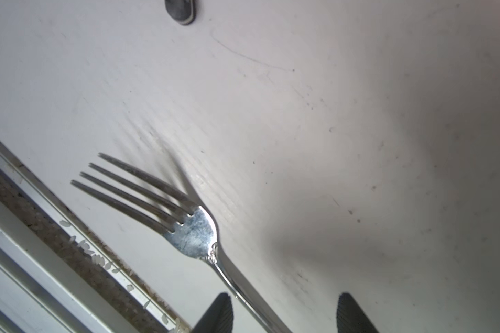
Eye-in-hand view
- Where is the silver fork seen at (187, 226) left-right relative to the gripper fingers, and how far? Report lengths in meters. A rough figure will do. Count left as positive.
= +0.05
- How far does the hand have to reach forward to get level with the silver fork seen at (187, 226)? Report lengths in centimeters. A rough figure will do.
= 4
